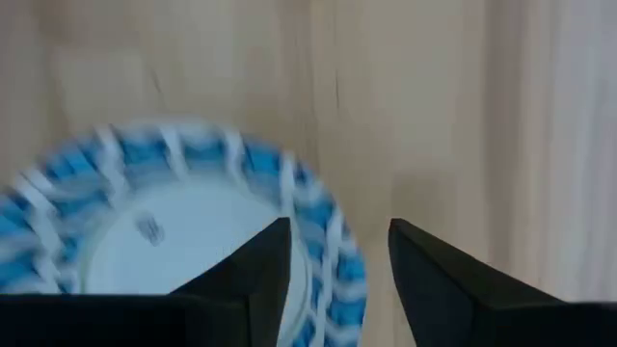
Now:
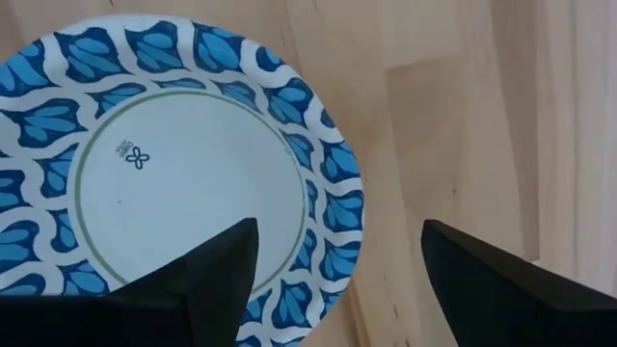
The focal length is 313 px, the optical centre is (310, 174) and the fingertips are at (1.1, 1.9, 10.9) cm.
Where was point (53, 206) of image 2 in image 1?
[61, 278]
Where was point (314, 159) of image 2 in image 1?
[326, 260]
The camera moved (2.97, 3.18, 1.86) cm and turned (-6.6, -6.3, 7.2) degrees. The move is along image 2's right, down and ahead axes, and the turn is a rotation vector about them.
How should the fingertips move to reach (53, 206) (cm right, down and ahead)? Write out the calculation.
Match in image 1: (61, 278)
Lens distortion: small
Corrected for the turn = (61, 278) rotated by (6.6, 6.3, -7.2) degrees = (131, 258)
Parallax in x = 131 − 53 = 78 px
Pixels from centre = 131 − 310 = -179 px
Depth = (focal length × move right − pixels from centre × move ahead) / parallax = (313 × 2.97 − (-179) × 1.86) / 78 = (929.61 − (-332.94)) / 78 = 1262.55 / 78 = 16.2 cm
Right of the camera ≈ -13.5 cm
Down from the camera ≈ 1.7 cm
From the fingertips = (right, down, depth) − fingertips = (-13.5, 1.7, 16.2) − (1.1, 1.9, 10.9) = (-14.6, -0.2, 5.3) cm
Between the fingers? no
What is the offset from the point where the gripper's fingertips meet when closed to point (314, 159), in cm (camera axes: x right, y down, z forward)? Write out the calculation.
Match in image 1: (326, 260)
Lens distortion: small
Corrected for the turn = (326, 260) rotated by (6.6, 6.3, -7.2) degrees = (368, 218)
Parallax in y = 218 − 159 = 59 px
Pixels from centre = 218 − 174 = 44 px
Depth = (focal length × move down − pixels from centre × move ahead) / parallax = (313 × 3.18 − 44 × 1.86) / 59 = (995.34 − 81.84) / 59 = 913.5 / 59 = 15.5 cm
Right of the camera = (x − centre x) × depth / focal length = (314 − 310) × 15.5 / 313 = 0.2 cm
Down from the camera = (y − centre y) × depth / focal length = (159 − 174) × 15.5 / 313 = -0.7 cm
From the fingertips = (right, down, depth) − fingertips = (0.2, -0.7, 15.5) − (1.1, 1.9, 10.9) = (-0.9, -2.6, 4.6) cm
Between the fingers? no
